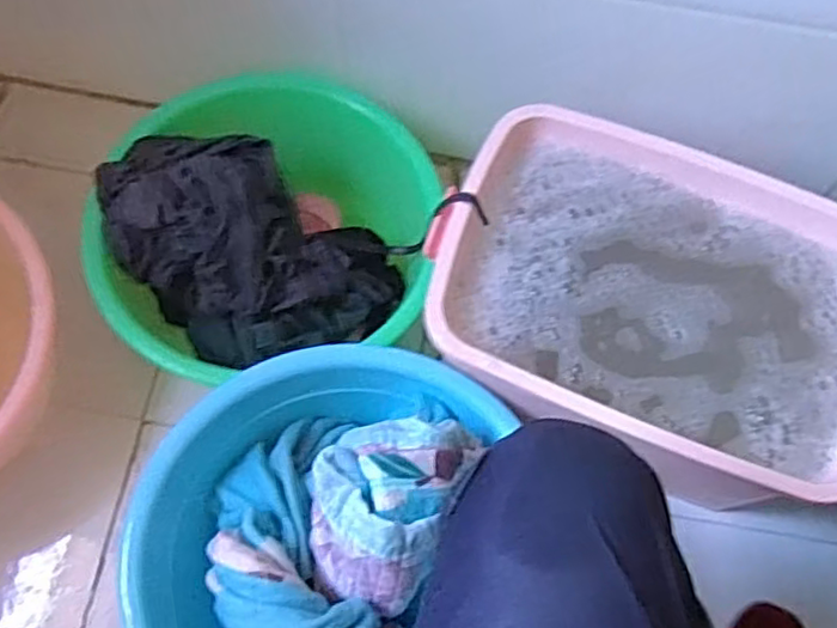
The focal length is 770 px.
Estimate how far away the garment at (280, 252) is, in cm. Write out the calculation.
Endpoints: (107, 248), (423, 248)
Real span ~ 33.8 cm
Apparent span = 423 - 107 = 316 px
Distance from the camera = focal length * real span / apparent span = 770 * 33.8 / 316 = 82.4 cm
